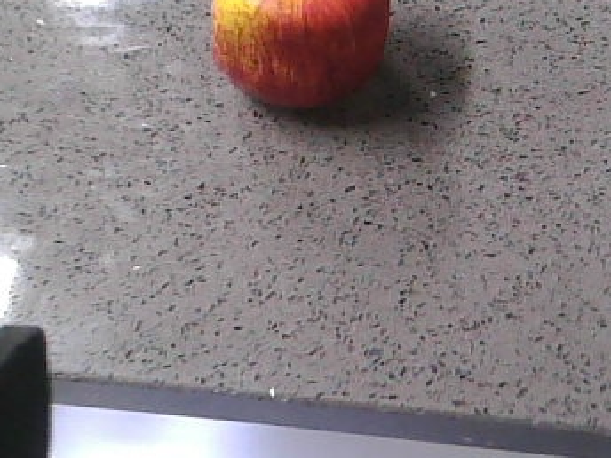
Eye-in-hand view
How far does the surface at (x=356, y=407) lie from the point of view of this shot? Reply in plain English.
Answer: The camera sees the surface at (x=356, y=407) at a depth of 289 mm.
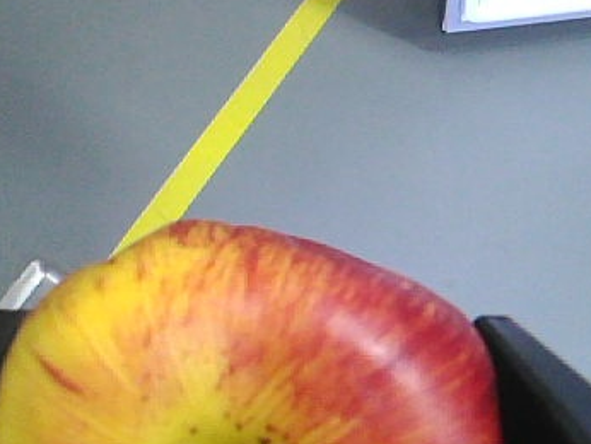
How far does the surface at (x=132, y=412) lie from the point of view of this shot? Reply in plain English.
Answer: The camera sees the surface at (x=132, y=412) at a depth of 98 mm.
